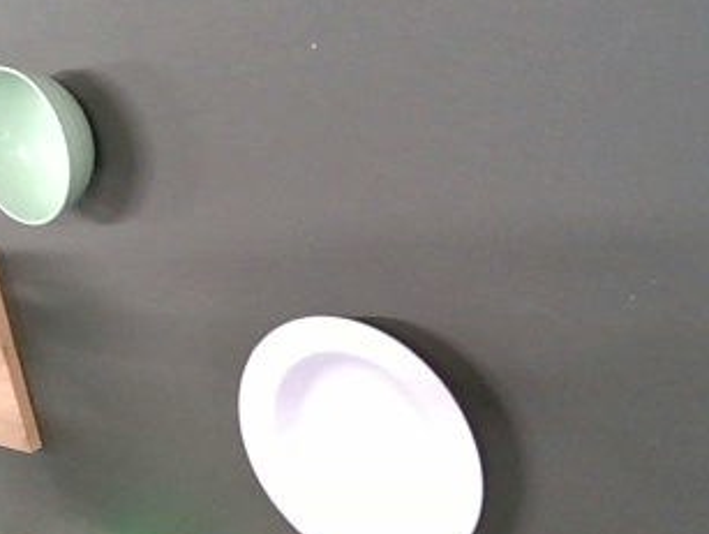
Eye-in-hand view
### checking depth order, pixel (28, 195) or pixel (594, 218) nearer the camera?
pixel (594, 218)

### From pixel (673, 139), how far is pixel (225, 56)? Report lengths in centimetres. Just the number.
32.8

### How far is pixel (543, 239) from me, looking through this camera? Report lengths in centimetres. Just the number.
58.3

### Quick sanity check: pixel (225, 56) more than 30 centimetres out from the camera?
Yes

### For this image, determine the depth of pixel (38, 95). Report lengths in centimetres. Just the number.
76.4

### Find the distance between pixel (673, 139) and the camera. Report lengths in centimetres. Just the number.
52.4

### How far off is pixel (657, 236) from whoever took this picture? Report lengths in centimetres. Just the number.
54.4

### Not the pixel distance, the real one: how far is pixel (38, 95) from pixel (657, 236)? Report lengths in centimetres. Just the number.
51.7

